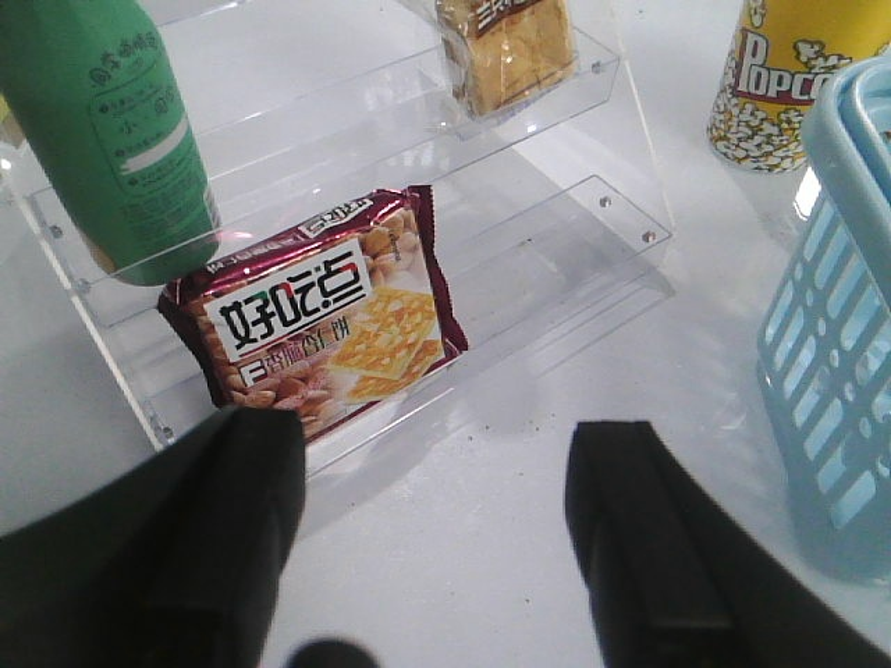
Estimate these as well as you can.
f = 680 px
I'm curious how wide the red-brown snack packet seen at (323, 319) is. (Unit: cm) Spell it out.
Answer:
fourteen centimetres
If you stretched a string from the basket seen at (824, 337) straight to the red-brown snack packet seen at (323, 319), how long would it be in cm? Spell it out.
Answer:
twenty-five centimetres
